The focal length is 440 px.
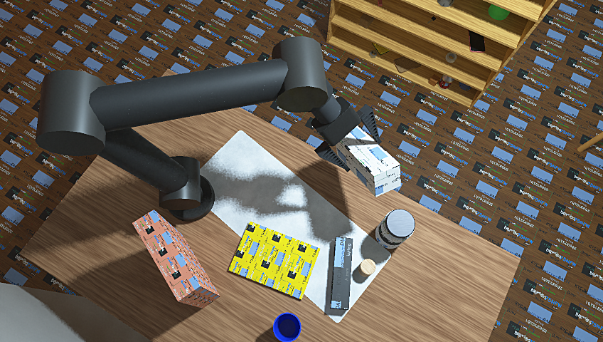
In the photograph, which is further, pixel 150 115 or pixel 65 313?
pixel 65 313

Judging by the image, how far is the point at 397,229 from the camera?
44.69 inches

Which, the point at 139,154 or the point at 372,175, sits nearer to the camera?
the point at 139,154

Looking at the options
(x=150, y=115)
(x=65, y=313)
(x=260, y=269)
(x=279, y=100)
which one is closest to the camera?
(x=150, y=115)

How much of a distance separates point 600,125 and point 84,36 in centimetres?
291.1

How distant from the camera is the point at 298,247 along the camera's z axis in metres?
1.252

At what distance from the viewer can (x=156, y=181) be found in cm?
102.6

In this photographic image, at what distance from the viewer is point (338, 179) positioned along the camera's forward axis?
1337 mm

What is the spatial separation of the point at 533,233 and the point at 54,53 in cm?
273.1

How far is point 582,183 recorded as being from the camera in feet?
7.422

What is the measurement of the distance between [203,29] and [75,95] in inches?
76.43

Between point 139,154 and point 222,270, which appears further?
point 222,270

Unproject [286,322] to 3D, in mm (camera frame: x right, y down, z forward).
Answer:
(-39, 409, 1189)

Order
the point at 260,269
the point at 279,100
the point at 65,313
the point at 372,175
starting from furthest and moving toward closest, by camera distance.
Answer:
the point at 65,313 > the point at 260,269 > the point at 372,175 > the point at 279,100

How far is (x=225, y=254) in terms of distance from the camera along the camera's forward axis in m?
1.253

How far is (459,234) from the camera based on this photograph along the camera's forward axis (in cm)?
128.6

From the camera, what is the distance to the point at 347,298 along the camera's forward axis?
3.870 ft

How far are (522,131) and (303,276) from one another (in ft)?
5.616

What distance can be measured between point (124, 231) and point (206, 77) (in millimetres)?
661

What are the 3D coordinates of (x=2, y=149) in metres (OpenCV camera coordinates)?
(-1.543, -0.112, 2.269)

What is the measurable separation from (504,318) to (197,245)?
1526 millimetres

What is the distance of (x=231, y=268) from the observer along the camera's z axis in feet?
4.028

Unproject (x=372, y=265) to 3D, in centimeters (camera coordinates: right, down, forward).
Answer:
(19.3, 25.7, 119.8)
